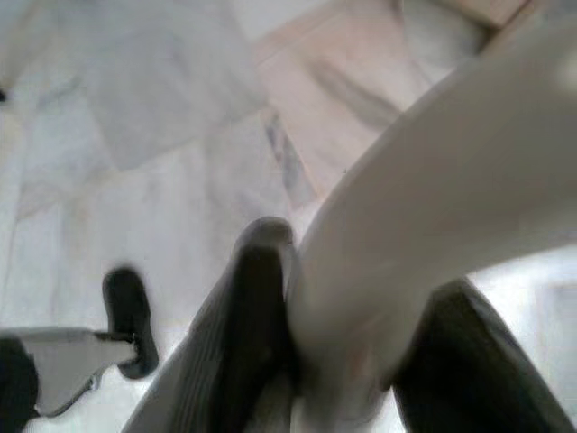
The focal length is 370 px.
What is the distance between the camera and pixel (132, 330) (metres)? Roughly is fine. 0.64 metres or so.
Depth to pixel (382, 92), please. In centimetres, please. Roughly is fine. The camera is 68 centimetres from pixel (382, 92).
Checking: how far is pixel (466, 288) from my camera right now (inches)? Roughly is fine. It's about 3 inches away.
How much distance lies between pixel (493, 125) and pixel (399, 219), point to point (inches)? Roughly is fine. About 1 inch.
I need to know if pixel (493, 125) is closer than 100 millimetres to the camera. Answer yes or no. Yes.
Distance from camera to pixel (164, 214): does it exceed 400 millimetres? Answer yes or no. Yes.
